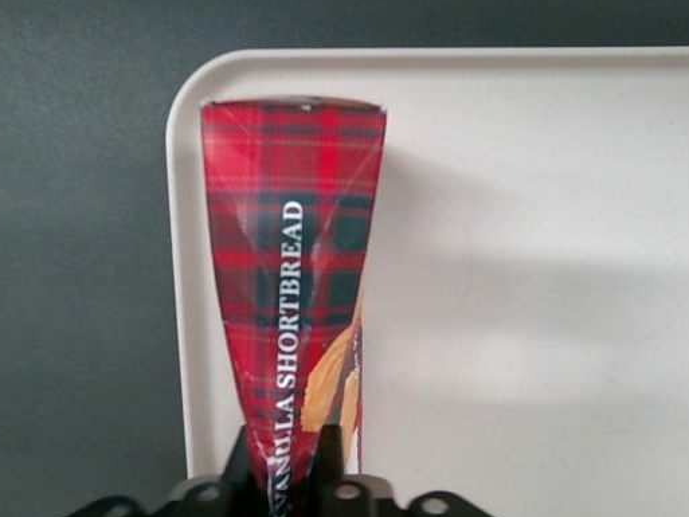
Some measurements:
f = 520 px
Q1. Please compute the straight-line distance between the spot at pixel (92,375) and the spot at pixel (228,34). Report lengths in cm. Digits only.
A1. 16

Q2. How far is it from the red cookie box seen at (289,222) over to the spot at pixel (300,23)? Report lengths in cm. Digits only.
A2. 13

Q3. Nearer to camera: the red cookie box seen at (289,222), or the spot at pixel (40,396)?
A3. red cookie box seen at (289,222)

